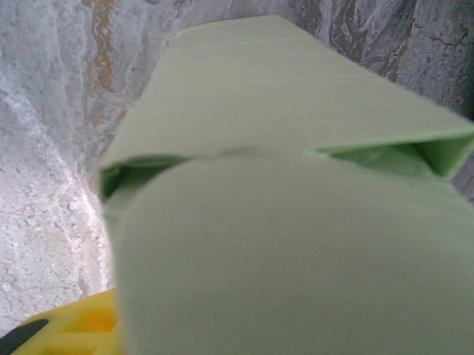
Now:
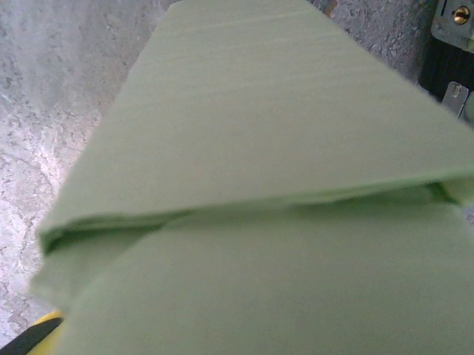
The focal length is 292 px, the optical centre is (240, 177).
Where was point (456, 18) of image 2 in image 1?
out of view
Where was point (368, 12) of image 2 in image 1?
[421, 88]
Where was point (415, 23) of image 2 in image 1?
[460, 94]
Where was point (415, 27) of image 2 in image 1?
[460, 97]
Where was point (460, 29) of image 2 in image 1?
out of view
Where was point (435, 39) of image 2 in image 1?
out of view
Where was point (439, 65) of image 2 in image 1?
out of view
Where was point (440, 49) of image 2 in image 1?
out of view
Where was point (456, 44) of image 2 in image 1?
out of view
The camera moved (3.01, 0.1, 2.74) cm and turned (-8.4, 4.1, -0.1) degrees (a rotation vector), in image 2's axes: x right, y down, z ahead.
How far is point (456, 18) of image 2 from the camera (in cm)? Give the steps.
In image 1: out of view, so can't triangulate
Estimated depth ≈ 10.6 cm
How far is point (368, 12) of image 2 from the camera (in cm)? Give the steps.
In image 1: (421, 88)
Lens distortion: small
With the camera's turn undone = (421, 88) rotated by (8.4, -4.1, 0.1) degrees = (403, 44)
Shift in x = 403 − 368 = 35 px
Pixels from centre = 403 − 240 = 163 px
Depth = (focal length × move right − pixels from centre × move ahead) / shift = (292 × 3.01 − 163 × 2.74) / 35 = (878.92 − 446.62) / 35 = 432.3 / 35 = 12.4 cm
